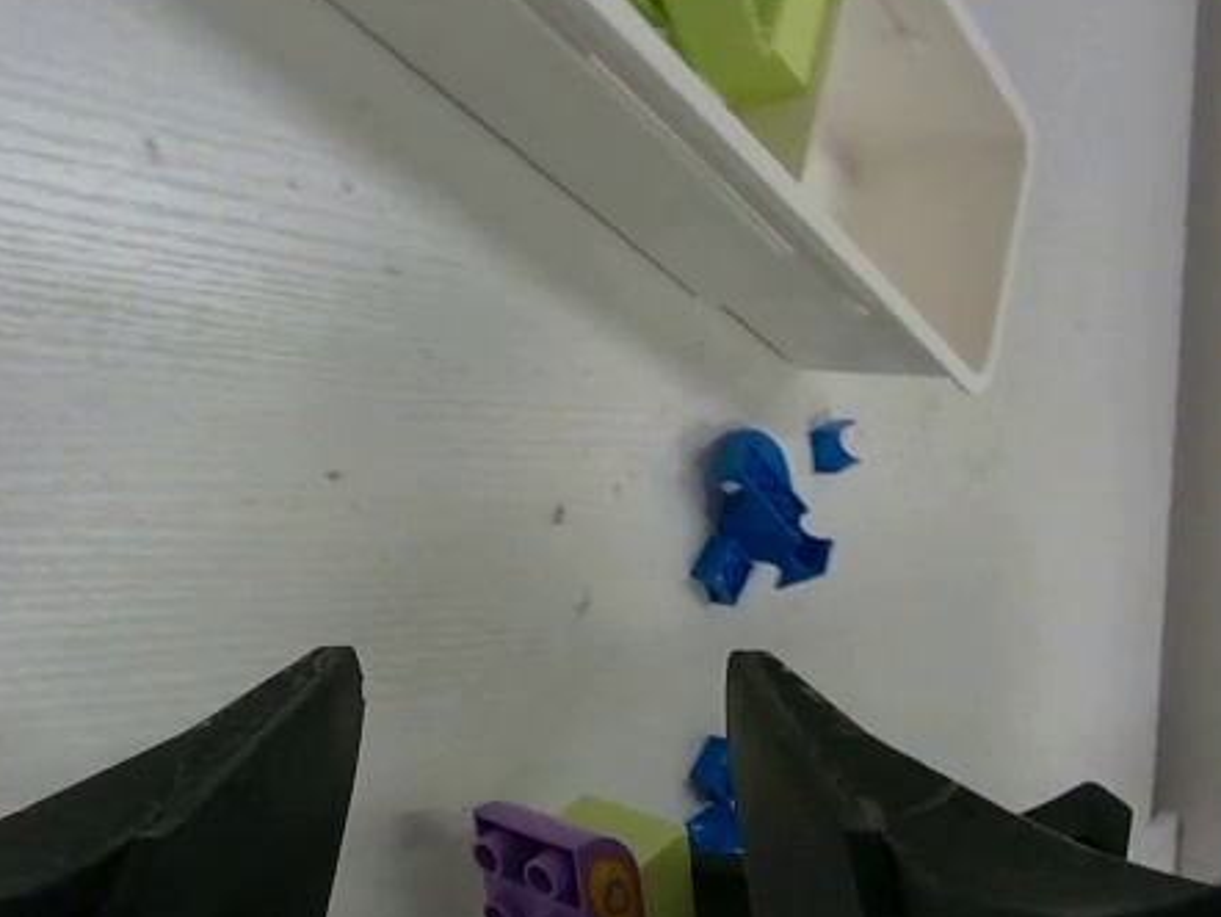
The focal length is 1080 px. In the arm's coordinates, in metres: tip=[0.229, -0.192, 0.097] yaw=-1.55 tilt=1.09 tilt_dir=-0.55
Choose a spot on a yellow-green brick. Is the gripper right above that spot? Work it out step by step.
Yellow-green brick: pixel (658, 846)
Going straight down, the gripper lands at: (218, 618)
Error right in the picture ≈ 0.082 m
Error up in the picture ≈ -0.057 m
Picture right, in the arm's axes = (cos(yaw), sin(yaw)) = (cos(-1.55), sin(-1.55)) = (0.021, -1.000)
Picture up, in the arm's axes = (-sin(yaw), cos(yaw)) = (1.000, 0.021)
Move = error right × picture right + error up × picture up = 0.082 × (0.021, -1.000) + (-0.057) × (1.000, 0.021) = (-0.055, -0.083) m
Goal = tip + move = (0.229, -0.192) + (-0.055, -0.083) = (0.174, -0.275) m
Distance to move = √((-0.055)² + (-0.083)²) = 0.100 m
Lined up (within 0.02 m)? 0.100 ≥ 0.02, so no
